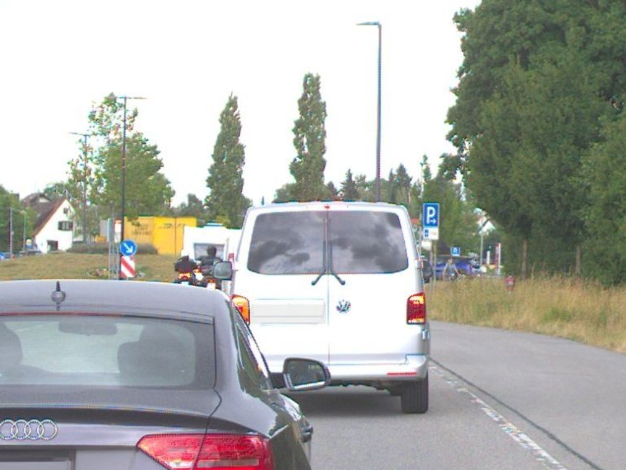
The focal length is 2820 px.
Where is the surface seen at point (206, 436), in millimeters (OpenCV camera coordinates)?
(-342, 637, 8985)

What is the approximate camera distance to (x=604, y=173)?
73405mm

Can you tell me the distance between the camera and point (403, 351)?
25.2 meters

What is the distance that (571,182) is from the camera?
79.3 m

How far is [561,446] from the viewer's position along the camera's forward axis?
21.4 meters

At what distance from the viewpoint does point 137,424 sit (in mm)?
9015

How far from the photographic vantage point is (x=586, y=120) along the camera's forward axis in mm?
79665

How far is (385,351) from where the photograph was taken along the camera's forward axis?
82.8 ft

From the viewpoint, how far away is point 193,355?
9.35 m

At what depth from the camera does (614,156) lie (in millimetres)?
73326
